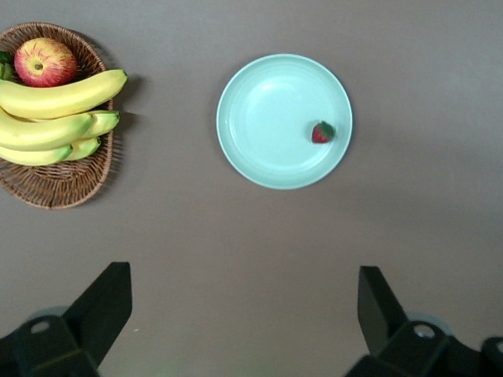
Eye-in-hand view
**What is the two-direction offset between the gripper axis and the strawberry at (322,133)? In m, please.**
0.087 metres right, then 0.040 metres up

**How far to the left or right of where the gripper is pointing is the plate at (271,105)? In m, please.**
0.013 metres right

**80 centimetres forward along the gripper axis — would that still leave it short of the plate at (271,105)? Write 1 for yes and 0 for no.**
0

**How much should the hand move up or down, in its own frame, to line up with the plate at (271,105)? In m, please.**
0.080 metres up

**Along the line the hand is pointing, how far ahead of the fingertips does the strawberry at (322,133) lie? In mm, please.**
403 millimetres

